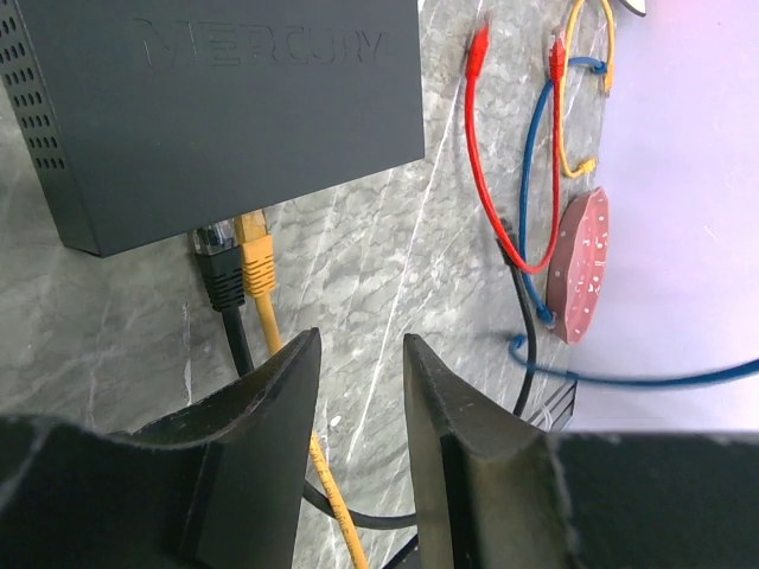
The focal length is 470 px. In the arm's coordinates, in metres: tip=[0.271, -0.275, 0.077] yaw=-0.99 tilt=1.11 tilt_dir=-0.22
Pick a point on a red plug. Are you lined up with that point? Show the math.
Red plug: at (480, 42)
Going straight down, the gripper lands at: (253, 317)
Offset right in the picture ≈ 0.185 m
Offset up in the picture ≈ 0.141 m
Picture right, in the arm's axes = (cos(yaw), sin(yaw)) = (cos(-0.99), sin(-0.99)) = (0.549, -0.836)
Picture up, in the arm's axes = (-sin(yaw), cos(yaw)) = (0.836, 0.549)
Move = offset right * picture right + offset up * picture up = 0.185 * (0.549, -0.836) + 0.141 * (0.836, 0.549) = (0.219, -0.077) m
Target = tip + move = (0.271, -0.275) + (0.219, -0.077) = (0.490, -0.352) m
Distance to move = sqrt(0.219^2 + (-0.077)^2) = 0.232 m
Lined up (within 0.02 m)? 0.232 >= 0.02, so no
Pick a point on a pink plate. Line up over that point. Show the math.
Pink plate: at (567, 285)
Going straight down, the gripper lands at: (253, 317)
Offset right in the picture ≈ 0.414 m
Offset up in the picture ≈ -0.052 m (measured parallel to the ground, though from here the point appears above the landing spot)
Picture right, in the arm's axes = (cos(yaw), sin(yaw)) = (cos(-0.99), sin(-0.99)) = (0.549, -0.836)
Picture up, in the arm's axes = (-sin(yaw), cos(yaw)) = (0.836, 0.549)
Move = offset right * picture right + offset up * picture up = 0.414 * (0.549, -0.836) + (-0.052) * (0.836, 0.549) = (0.184, -0.375) m
Target = tip + move = (0.271, -0.275) + (0.184, -0.375) = (0.455, -0.650) m
Distance to move = sqrt(0.184^2 + (-0.375)^2) = 0.418 m
Lined up before the move (within 0.02 m)? 0.418 >= 0.02, so no
